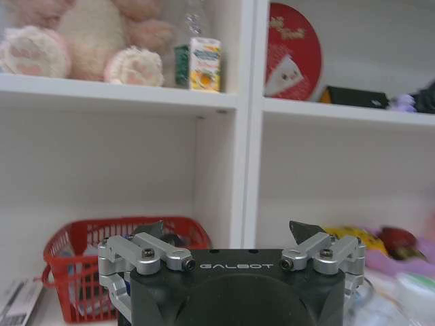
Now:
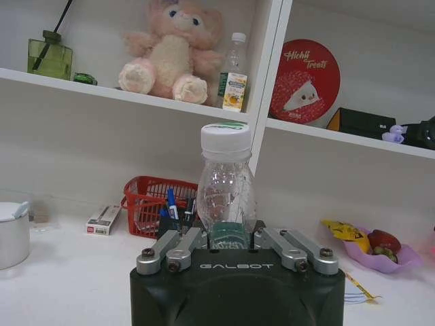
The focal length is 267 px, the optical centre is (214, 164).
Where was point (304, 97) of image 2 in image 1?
[284, 76]
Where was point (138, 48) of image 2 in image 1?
[33, 16]
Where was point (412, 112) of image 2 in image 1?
[391, 87]
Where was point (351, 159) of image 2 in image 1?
[340, 149]
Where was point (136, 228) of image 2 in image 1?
[76, 312]
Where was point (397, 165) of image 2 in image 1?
[386, 148]
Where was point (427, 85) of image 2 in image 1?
[399, 55]
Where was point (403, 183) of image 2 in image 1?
[394, 167]
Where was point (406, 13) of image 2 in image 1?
out of view
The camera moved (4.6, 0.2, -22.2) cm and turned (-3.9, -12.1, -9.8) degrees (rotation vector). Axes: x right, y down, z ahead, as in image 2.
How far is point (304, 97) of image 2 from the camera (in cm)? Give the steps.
In image 1: (284, 76)
Lens distortion: small
Without the rotation = (284, 76) rotated by (3.9, 12.1, 9.8) degrees = (369, 66)
Shift in x = 369 − 304 = 65 px
Pixels from centre = 369 − 214 = 155 px
Depth = (focal length × move right − pixels from centre × move ahead) / shift = (267 × 4.6 − 155 × (-22.2)) / 65 = (1228.2 − (-3441)) / 65 = 4669.2 / 65 = 71.8 cm
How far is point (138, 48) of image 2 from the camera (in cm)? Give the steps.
In image 1: (33, 16)
Lens distortion: small
Without the rotation = (33, 16) rotated by (3.9, 12.1, 9.8) degrees = (127, -15)
Shift in y = -15 − 48 = -63 px
Pixels from centre = -15 − 164 = -179 px
Depth = (focal length × move down − pixels from centre × move ahead) / shift = (267 × 0.2 − (-179) × (-22.2)) / (-63) = (53.4 − 3973.8) / (-63) = -3920.4 / (-63) = 62.2 cm
